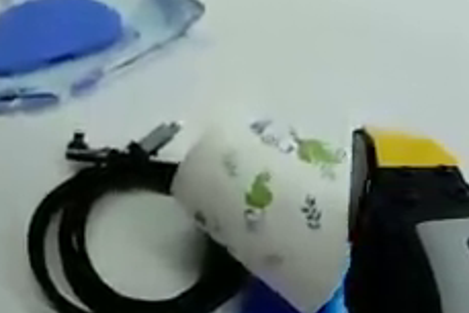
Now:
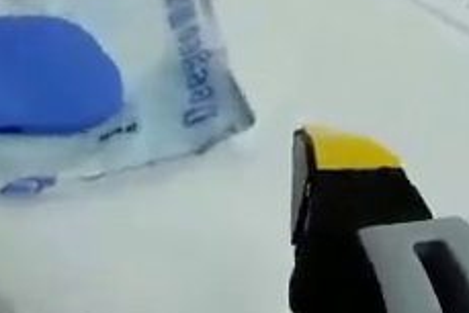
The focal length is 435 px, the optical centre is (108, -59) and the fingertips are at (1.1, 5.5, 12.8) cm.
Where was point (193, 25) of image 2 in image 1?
out of view
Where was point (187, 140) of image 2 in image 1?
[172, 30]
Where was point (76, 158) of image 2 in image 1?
[110, 60]
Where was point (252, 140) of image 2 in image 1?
[209, 29]
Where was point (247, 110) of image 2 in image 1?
[199, 4]
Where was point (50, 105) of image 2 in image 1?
[82, 37]
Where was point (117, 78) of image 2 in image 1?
[117, 14]
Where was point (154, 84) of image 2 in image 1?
[141, 11]
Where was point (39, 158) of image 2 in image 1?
[86, 69]
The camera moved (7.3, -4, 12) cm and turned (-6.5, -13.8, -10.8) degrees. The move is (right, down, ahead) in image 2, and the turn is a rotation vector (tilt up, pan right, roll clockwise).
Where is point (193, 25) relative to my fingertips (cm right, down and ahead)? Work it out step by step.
In image 1: out of view, so can't triangulate
Estimated depth ≈ 21.6 cm
Right of the camera ≈ 4.4 cm
Down from the camera ≈ 4.3 cm
Offset = (right, down, depth) - fingertips = (4.4, 4.3, 21.6) - (1.1, 5.5, 12.8) = (3.3, -1.2, 8.8) cm
Is that point where the fingertips would close? no
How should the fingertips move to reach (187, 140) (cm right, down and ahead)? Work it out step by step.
In image 1: (172, 30)
Lens distortion: too large to triangulate
Estimated depth ≈ 16.6 cm
Right of the camera ≈ 3.3 cm
Down from the camera ≈ 8.3 cm
Offset = (right, down, depth) - fingertips = (3.3, 8.3, 16.6) - (1.1, 5.5, 12.8) = (2.2, 2.8, 3.8) cm
Is that point where the fingertips would close? no
